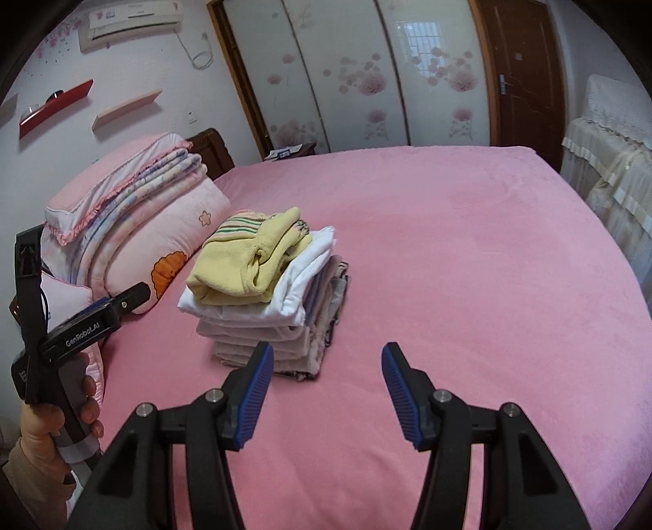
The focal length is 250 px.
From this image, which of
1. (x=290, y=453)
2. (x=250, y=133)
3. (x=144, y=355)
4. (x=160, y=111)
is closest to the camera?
(x=290, y=453)

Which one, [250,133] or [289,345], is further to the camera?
[250,133]

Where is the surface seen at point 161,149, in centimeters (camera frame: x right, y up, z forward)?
(-61.2, 49.1, 67.2)

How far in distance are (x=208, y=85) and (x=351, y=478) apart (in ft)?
8.048

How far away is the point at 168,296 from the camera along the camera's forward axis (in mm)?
736

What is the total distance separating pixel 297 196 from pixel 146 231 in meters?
0.646

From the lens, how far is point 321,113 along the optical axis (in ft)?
5.938

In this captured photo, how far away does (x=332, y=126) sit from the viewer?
6.138 ft

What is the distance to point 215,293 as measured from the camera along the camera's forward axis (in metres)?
0.363

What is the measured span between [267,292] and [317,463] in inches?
10.82

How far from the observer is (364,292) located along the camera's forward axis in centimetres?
54.7

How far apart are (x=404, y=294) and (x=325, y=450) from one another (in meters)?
0.341

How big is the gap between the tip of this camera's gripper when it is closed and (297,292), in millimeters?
211

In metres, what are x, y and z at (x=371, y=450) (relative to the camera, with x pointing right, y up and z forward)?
(0.066, -0.253, 0.310)

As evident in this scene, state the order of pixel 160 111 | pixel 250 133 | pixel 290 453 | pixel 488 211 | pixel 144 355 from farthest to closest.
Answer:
pixel 250 133 → pixel 160 111 → pixel 488 211 → pixel 144 355 → pixel 290 453

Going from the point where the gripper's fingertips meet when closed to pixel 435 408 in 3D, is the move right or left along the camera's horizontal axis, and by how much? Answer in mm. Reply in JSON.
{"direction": "right", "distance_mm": 39}

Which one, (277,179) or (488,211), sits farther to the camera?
(277,179)

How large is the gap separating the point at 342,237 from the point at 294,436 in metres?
0.538

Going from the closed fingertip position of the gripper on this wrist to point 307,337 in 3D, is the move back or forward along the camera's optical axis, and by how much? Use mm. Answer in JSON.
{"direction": "forward", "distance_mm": 245}

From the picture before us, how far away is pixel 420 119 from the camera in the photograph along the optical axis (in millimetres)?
1589

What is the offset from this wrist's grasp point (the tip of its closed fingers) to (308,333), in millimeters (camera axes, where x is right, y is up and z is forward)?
(-30, -42, 247)

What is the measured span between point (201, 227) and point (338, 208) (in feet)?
1.761

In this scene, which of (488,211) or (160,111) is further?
(160,111)

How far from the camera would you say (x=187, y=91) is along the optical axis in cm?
125.8

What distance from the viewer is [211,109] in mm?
1516

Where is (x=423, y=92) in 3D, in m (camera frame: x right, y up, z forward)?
(0.738, 1.465, 1.408)

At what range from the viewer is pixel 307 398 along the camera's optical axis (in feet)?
1.324
